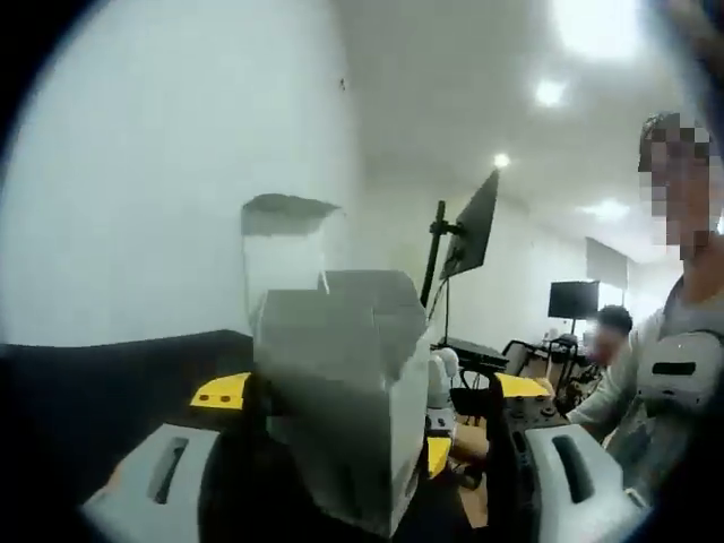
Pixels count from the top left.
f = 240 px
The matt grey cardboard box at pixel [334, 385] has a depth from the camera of 0.08 metres.
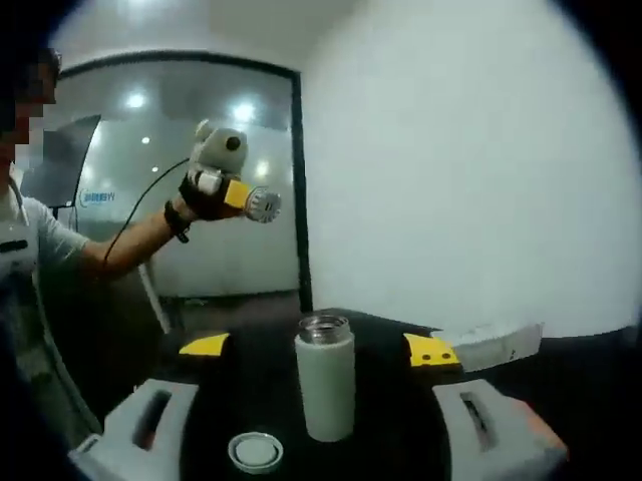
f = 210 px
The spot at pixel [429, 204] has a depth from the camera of 0.54 metres.
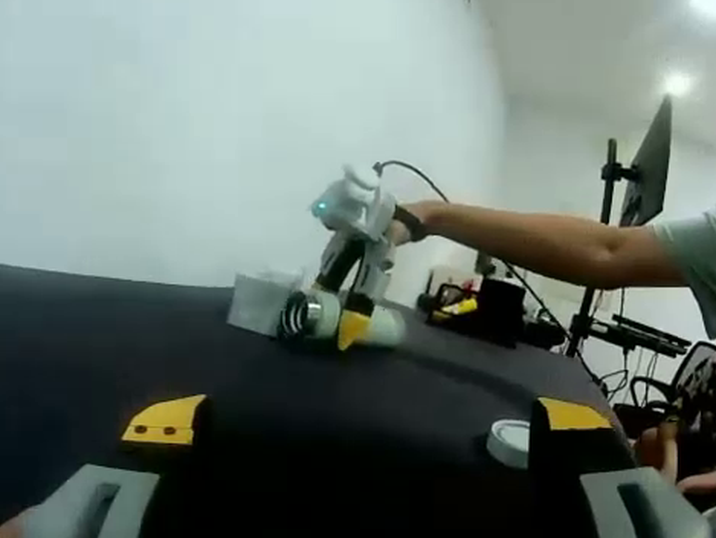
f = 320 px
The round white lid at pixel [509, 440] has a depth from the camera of 0.21 metres.
